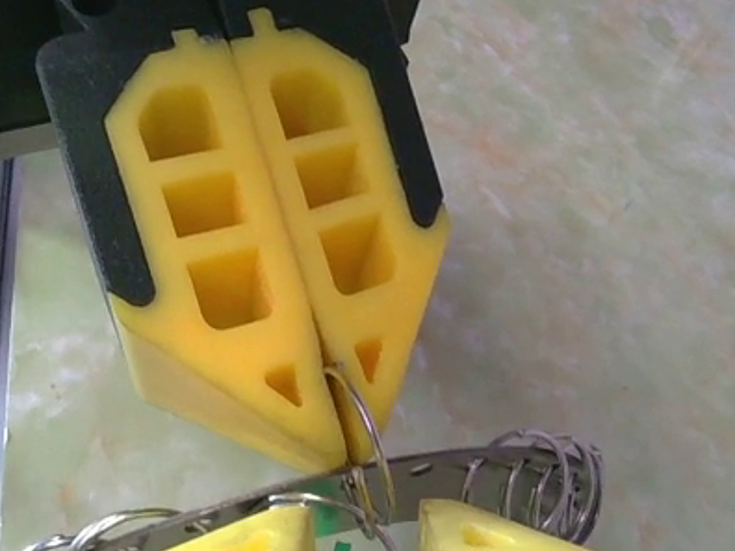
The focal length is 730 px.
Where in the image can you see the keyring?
(533, 459)

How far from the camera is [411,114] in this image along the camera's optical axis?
0.361 ft

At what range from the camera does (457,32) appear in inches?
21.48

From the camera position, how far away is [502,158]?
0.465 meters

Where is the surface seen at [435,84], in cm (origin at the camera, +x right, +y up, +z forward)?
(4.7, 13.3, 50.2)

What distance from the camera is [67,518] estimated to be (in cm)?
28.8

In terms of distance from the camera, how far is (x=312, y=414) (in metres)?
0.100

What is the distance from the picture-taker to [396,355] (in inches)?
4.14

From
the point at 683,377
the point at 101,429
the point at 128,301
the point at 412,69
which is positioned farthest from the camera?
the point at 412,69

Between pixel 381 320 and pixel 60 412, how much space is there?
0.834ft

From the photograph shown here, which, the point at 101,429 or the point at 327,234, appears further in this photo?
the point at 101,429

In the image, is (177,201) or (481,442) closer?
(177,201)

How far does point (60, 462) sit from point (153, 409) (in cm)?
4.3

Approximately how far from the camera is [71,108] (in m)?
0.095

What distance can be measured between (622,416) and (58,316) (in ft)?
0.916

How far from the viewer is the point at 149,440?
31.3 cm

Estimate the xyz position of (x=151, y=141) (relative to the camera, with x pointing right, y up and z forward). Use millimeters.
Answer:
(-31, 19, 101)
